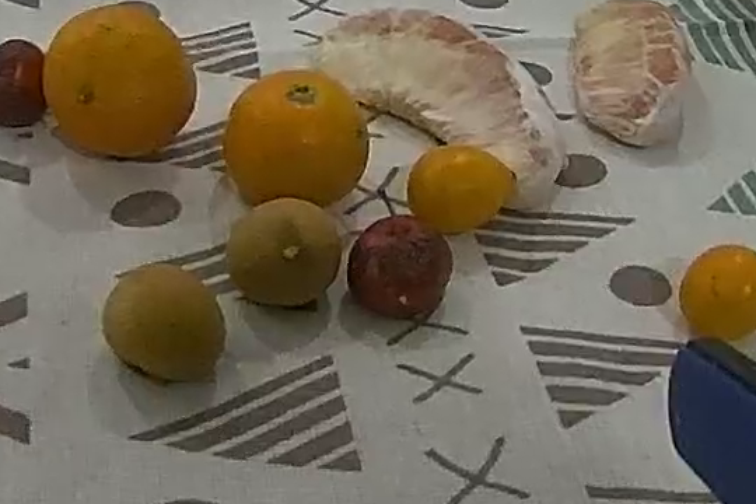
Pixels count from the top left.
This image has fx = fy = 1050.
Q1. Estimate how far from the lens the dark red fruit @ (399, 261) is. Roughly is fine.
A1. 25 centimetres.

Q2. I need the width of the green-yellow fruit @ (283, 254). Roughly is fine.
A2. 3 centimetres.

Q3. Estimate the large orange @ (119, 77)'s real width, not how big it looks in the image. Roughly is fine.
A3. 4 centimetres.

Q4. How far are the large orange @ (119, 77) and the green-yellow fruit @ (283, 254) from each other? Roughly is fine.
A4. 7 centimetres.

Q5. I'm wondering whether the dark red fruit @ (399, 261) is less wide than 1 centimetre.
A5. No.

